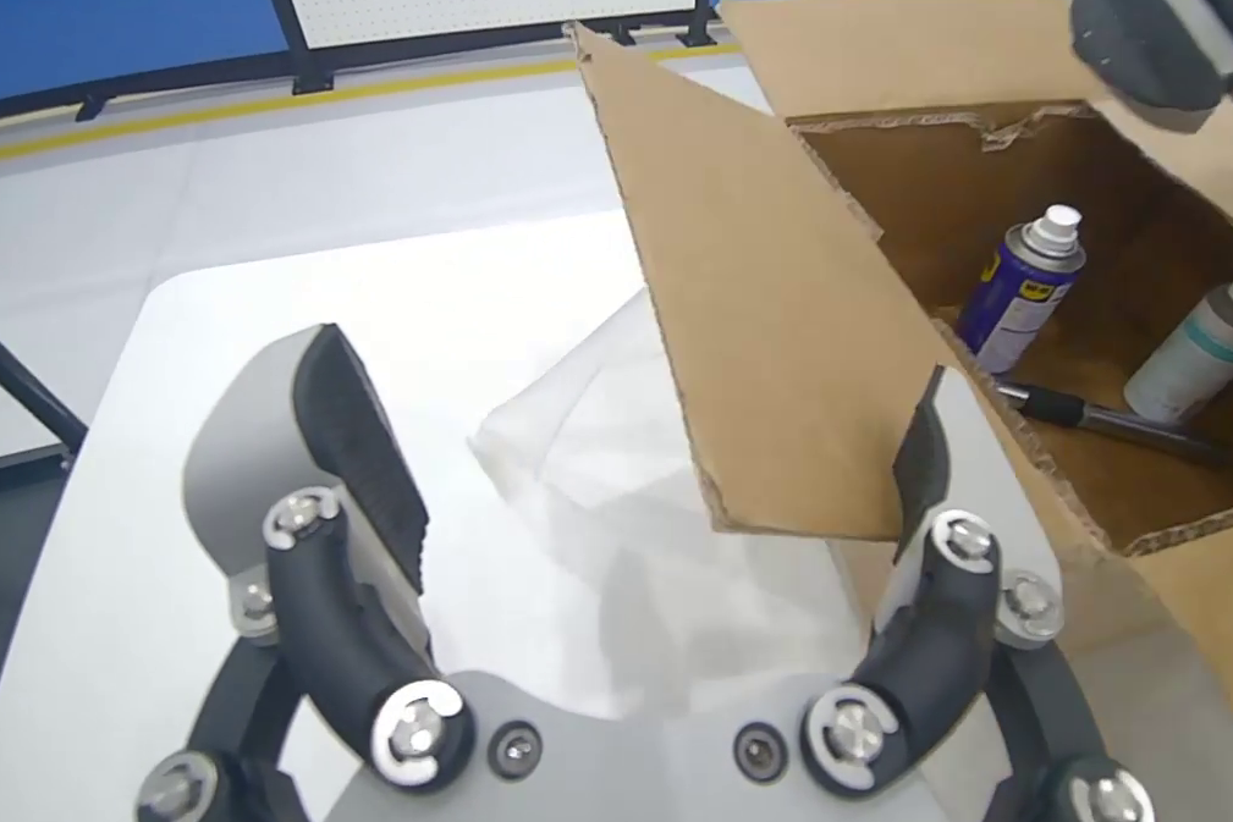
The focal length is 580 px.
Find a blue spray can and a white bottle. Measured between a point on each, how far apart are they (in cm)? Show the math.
Blue spray can: pixel (1034, 279), depth ≈ 31.9 cm
White bottle: pixel (1207, 349), depth ≈ 30.6 cm
Difference across the image ≈ 10.4 cm
Depth difference = 31.9 - 30.6 = 1.3 cm
Total distance = √(difference across the image² + depth difference²) = √(10.4² + 1.3²) = 10.5 cm
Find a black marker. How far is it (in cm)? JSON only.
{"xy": [1112, 424], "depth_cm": 34.0}
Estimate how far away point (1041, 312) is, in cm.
33.1
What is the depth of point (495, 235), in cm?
48.5
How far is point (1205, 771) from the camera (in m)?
0.235
